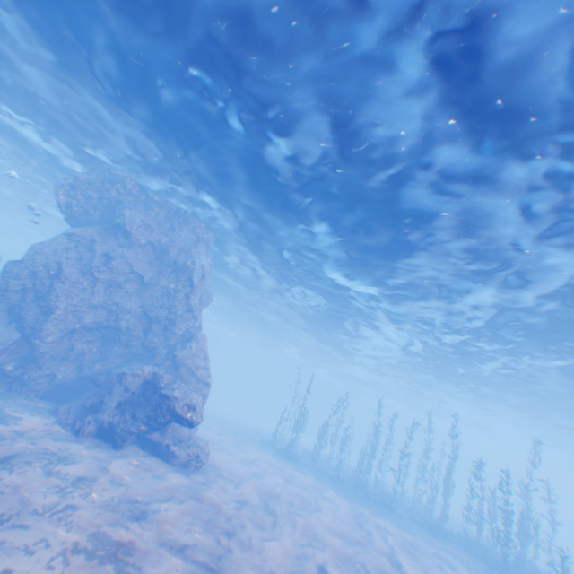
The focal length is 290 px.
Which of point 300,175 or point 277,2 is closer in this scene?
point 277,2

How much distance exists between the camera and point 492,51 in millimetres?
6637

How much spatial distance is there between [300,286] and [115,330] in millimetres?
13307

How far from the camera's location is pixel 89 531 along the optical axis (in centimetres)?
623

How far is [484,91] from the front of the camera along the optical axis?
24.2 ft

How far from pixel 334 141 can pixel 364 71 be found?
249 centimetres

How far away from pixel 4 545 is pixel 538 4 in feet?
46.9

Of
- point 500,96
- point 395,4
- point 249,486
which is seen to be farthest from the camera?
point 249,486

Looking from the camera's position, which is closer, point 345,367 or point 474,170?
point 474,170

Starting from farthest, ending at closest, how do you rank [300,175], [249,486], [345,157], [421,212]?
[249,486] > [300,175] > [421,212] > [345,157]

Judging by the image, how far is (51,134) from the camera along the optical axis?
17297 mm

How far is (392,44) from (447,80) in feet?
5.55

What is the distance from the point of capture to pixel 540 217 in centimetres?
989

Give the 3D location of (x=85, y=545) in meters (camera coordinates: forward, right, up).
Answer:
(5.79, -4.06, -5.22)

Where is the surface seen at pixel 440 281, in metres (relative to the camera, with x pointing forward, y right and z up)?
(15.41, 8.26, 0.31)

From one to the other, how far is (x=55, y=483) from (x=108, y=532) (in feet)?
7.25

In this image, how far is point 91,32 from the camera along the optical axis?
1015 centimetres

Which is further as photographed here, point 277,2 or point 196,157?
point 196,157

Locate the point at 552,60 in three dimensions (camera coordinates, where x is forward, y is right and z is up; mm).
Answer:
(6398, 5909, 5049)

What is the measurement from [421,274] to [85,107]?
18.9 metres

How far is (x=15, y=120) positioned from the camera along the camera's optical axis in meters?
17.4

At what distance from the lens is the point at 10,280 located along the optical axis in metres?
13.2

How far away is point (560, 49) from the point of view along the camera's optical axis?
6.20m
